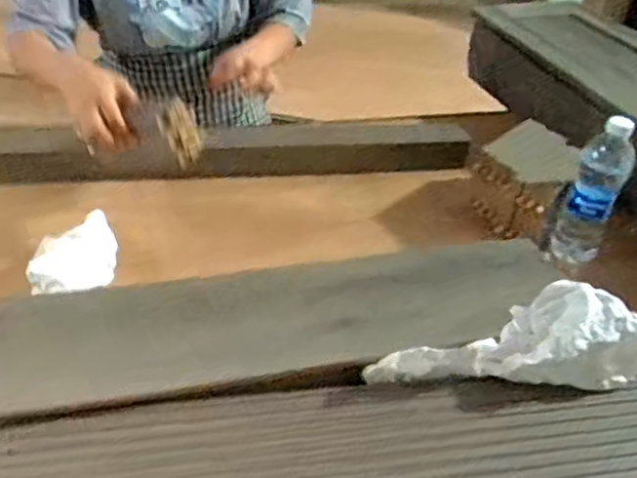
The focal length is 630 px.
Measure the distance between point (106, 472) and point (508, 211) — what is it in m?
0.681

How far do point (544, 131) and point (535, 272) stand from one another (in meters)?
0.384

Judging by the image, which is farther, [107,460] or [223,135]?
[223,135]

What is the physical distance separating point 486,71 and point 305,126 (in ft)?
1.277

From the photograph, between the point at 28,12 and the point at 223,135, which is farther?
the point at 223,135

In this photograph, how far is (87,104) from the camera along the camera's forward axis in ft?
2.735

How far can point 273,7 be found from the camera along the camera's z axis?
1.114m

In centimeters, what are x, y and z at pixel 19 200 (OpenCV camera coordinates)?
(-46.2, -5.9, 95.9)

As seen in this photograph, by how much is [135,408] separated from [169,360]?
0.252 ft

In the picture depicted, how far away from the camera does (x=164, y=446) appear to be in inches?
24.14

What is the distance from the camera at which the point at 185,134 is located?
838 mm

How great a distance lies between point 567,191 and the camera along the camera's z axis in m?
0.937

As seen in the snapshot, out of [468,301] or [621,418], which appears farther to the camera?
[468,301]

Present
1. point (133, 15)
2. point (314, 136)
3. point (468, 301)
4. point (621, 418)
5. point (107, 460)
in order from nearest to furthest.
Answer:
point (107, 460)
point (621, 418)
point (468, 301)
point (133, 15)
point (314, 136)

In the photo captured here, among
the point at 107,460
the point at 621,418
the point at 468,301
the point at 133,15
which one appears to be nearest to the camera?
the point at 107,460

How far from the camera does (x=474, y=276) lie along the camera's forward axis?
743 millimetres

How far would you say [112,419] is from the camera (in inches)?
24.79

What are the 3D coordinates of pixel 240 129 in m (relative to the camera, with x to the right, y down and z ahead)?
(-0.166, -0.233, 1.333)

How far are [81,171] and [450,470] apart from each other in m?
0.663

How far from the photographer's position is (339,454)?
2.007 feet

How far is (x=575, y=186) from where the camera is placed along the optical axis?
93.2 cm

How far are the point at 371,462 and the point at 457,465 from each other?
0.084m

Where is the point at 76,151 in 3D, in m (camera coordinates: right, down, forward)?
(-0.360, -0.130, 0.928)
